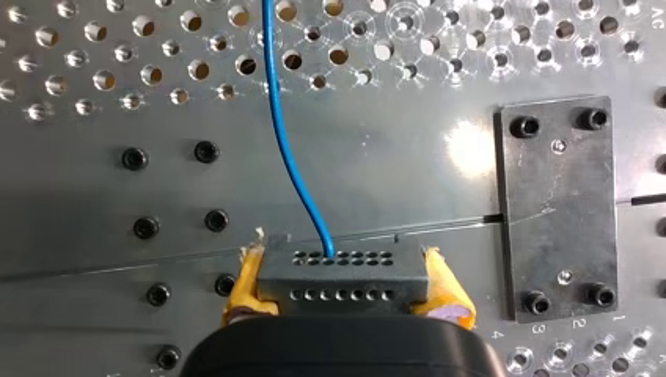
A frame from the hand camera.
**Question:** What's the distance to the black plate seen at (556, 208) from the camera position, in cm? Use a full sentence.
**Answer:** From where the picture was taken, the black plate seen at (556, 208) is about 21.4 cm away.

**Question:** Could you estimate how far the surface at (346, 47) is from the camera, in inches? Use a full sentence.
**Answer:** Relative to the camera, the surface at (346, 47) sits at a depth of 8.1 in.

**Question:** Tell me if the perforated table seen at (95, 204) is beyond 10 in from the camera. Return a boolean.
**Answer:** false

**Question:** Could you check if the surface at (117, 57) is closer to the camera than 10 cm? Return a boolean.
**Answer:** false

